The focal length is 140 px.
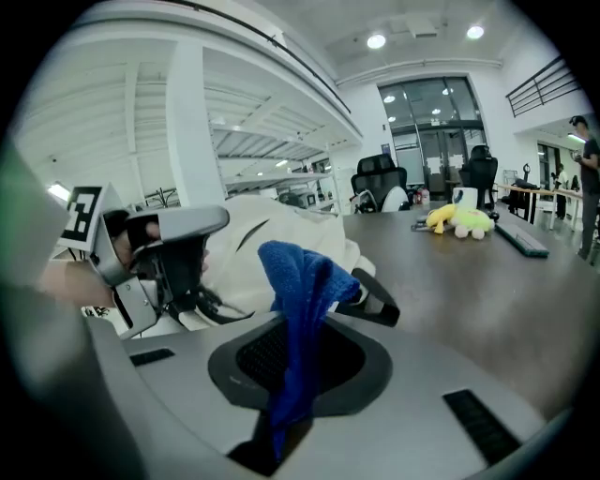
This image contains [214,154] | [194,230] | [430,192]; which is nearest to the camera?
[194,230]

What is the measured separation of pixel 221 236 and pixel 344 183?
221.42 inches

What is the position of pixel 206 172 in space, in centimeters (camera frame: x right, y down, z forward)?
(-55.9, -40.3, 66.9)

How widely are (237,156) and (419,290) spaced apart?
194.9 cm

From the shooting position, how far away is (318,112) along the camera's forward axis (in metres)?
2.074

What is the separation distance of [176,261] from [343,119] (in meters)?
4.053

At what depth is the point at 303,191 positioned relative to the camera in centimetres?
180.9

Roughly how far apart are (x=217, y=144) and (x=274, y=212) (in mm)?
1301

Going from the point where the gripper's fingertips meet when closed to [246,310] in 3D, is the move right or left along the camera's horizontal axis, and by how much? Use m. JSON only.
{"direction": "left", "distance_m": 0.062}

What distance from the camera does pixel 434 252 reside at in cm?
21.5

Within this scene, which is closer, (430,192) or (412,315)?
(412,315)

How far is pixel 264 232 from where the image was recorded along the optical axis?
241 mm

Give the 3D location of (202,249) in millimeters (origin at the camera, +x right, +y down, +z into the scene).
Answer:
(-124, 10, 151)

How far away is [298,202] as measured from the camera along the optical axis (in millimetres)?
1752

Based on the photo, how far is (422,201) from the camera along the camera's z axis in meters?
3.884

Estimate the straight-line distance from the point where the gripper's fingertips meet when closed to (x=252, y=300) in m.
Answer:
0.078

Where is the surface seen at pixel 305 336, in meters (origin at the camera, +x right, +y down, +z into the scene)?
(0.001, 0.060, 0.081)

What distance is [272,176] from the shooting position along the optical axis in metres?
1.188

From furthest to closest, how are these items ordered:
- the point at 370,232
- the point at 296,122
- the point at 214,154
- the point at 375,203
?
the point at 296,122, the point at 375,203, the point at 214,154, the point at 370,232

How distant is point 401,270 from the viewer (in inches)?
7.89

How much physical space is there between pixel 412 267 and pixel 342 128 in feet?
13.310

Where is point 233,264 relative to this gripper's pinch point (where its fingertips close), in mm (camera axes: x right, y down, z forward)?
(-95, -20, 86)

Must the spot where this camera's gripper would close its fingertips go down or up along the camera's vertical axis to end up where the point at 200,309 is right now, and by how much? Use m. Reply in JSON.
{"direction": "down", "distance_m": 0.036}

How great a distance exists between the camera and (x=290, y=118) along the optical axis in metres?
2.443

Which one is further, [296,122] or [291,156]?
[296,122]

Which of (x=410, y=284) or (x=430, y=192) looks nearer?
(x=410, y=284)

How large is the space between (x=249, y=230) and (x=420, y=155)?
6.062m
